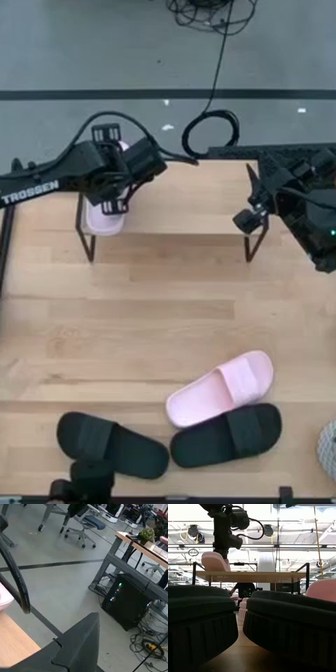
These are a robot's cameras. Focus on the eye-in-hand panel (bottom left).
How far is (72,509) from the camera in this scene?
3.89m

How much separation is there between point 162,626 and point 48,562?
5.615ft

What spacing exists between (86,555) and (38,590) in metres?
1.67

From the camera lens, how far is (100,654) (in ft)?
6.55

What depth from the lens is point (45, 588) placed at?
98.40 inches

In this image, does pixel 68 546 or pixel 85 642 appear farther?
pixel 68 546

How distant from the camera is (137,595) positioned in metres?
2.40

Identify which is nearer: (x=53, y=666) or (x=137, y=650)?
(x=53, y=666)

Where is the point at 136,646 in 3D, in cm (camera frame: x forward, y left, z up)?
(231.0, -56.0, -62.3)

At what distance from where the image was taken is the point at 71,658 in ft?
0.21

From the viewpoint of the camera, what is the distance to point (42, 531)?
151.87 inches

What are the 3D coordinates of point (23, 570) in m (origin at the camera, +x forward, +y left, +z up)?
(2.616, 0.668, 0.200)

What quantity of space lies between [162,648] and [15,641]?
2.34m

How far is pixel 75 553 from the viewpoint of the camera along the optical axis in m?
3.69

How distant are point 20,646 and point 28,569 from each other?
7.709 ft

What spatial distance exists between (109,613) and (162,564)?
2.739ft

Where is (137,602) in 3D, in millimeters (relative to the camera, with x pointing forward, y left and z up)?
(2412, -594, -156)

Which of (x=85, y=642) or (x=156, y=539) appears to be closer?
(x=85, y=642)

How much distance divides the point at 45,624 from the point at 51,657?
79.41 inches

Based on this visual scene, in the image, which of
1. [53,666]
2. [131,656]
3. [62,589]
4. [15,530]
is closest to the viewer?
[53,666]

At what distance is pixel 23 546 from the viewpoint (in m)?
3.10

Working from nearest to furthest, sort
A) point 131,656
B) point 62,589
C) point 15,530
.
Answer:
point 131,656
point 62,589
point 15,530

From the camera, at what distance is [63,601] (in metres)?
2.44
